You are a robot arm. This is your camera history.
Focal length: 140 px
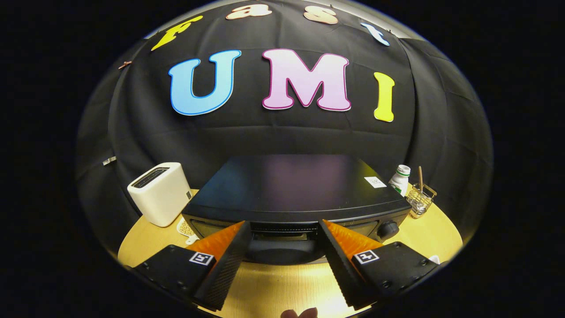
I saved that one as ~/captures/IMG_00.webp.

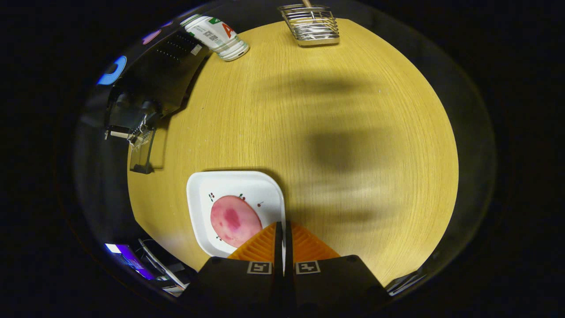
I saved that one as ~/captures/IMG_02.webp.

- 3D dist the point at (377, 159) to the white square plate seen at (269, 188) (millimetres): 118
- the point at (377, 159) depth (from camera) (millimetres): 122
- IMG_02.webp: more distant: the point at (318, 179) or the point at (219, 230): point at (219, 230)
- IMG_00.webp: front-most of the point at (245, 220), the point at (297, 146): point at (245, 220)
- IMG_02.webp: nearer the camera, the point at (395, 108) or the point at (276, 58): point at (395, 108)
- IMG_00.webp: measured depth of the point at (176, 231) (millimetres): 280
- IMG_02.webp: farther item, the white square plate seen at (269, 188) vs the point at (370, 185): white square plate seen at (269, 188)
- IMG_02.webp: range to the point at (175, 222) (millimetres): 232
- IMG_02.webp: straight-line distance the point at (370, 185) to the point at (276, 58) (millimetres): 220
